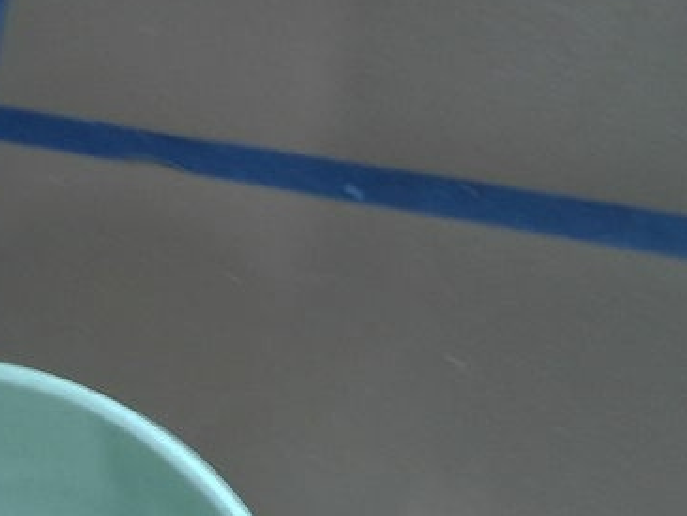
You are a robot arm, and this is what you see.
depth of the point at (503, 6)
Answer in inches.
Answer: 9.3 inches
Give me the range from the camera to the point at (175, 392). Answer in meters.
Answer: 0.242 meters
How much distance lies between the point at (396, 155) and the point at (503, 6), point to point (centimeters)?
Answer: 4.8 centimeters
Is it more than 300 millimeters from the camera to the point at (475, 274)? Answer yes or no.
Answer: no
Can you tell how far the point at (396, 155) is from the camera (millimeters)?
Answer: 238 millimeters
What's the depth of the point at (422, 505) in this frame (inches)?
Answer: 8.9 inches
